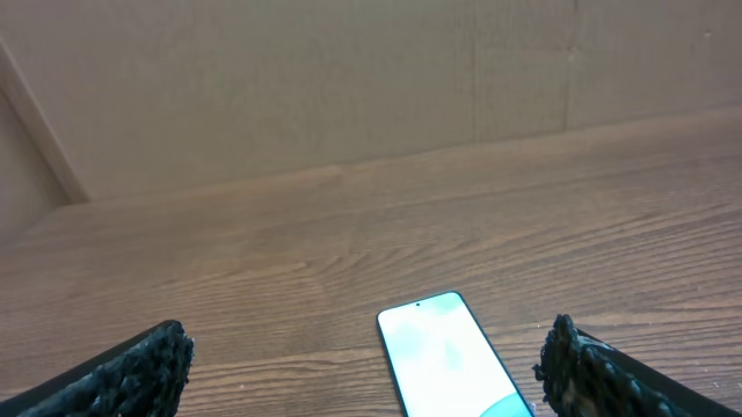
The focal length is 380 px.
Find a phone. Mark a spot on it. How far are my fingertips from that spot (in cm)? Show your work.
Where the fingertips would meet: pixel (368, 342), depth ≈ 9.5 cm
Phone: pixel (455, 382), depth ≈ 25.2 cm
Forward = object depth - fingertip depth = 25.2 - 9.5 = 15.7 cm
Right of the fingertips ≈ 5.7 cm
Down from the fingertips ≈ 8.3 cm
Straight-line distance = √(forward² + right² + down²) = √(15.7² + 5.7² + 8.3²) = 18.7 cm
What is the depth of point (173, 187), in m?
0.643
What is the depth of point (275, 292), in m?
0.372
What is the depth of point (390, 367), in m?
0.278
